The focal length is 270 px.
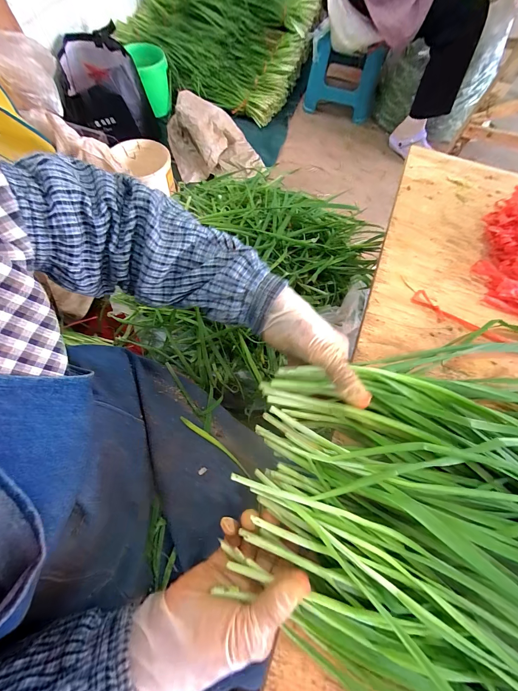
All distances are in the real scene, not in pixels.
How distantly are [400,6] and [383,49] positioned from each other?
16.3cm

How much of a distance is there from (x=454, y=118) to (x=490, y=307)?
1208 mm

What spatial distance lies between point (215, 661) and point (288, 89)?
1.607m

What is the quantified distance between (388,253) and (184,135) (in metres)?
1.039

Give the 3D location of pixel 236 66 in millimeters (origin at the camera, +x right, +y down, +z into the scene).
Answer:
(-90, -1109, 1055)

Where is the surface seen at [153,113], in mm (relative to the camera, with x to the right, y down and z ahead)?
(-430, -947, 1083)

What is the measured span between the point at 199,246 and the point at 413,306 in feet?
0.870

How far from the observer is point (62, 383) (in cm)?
20.9

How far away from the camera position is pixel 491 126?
96.0 cm

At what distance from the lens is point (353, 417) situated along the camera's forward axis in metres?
0.255

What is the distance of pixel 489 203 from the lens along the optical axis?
0.397m

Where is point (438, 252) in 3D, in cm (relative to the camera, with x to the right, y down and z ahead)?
(24.3, -12.6, 36.5)

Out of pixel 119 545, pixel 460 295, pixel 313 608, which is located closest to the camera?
pixel 313 608

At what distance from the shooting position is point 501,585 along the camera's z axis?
187 mm

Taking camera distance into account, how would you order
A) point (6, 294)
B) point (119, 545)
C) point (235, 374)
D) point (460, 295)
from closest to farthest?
1. point (6, 294)
2. point (119, 545)
3. point (460, 295)
4. point (235, 374)

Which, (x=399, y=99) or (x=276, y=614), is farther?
(x=399, y=99)

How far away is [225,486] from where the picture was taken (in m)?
0.313

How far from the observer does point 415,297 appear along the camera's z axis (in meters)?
0.334

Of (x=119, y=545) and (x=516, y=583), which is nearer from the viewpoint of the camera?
(x=516, y=583)

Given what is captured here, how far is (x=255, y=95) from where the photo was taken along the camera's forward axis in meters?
1.077

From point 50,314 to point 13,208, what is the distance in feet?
0.241

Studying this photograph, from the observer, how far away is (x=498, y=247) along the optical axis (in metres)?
0.354

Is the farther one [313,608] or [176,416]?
[176,416]
